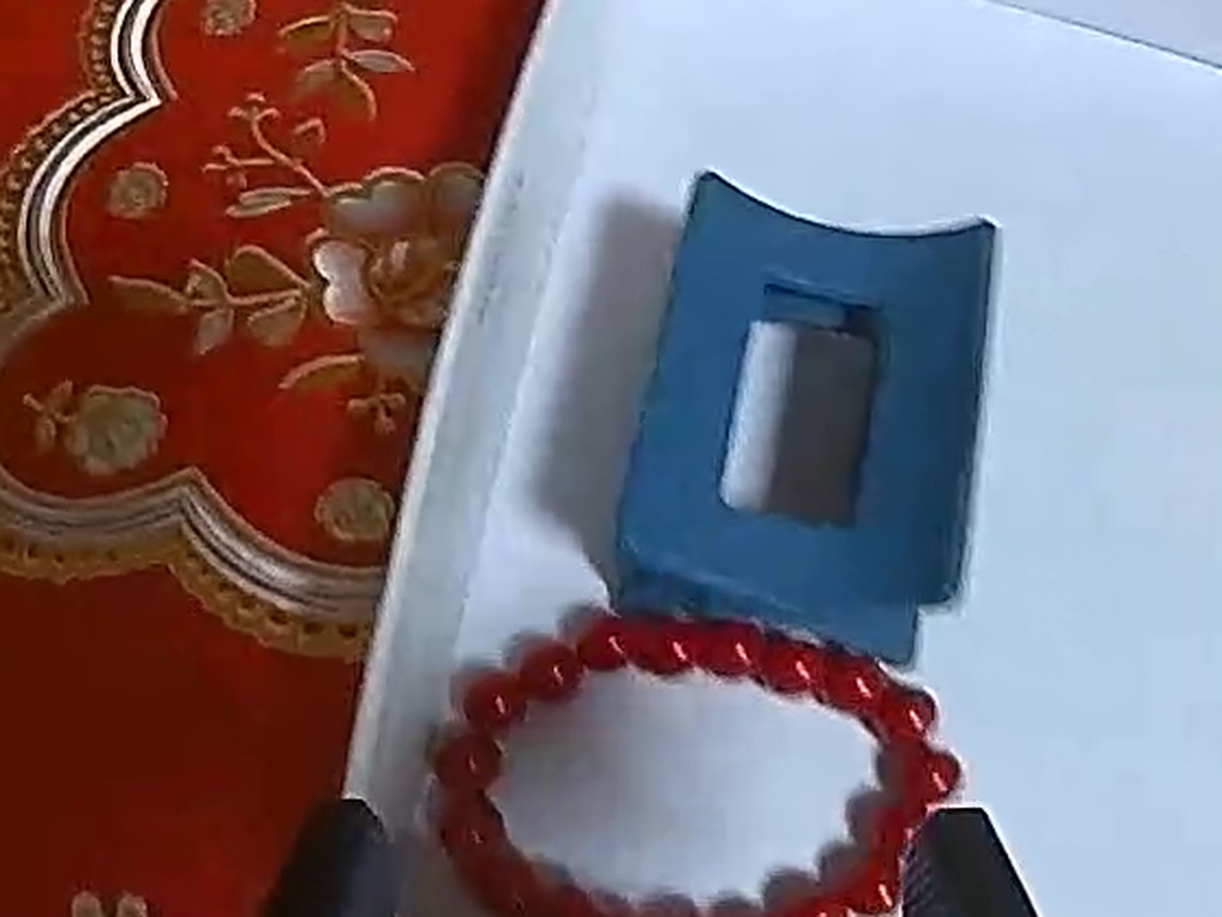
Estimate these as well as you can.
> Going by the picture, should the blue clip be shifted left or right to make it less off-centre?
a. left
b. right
a
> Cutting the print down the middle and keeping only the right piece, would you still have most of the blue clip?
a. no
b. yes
b
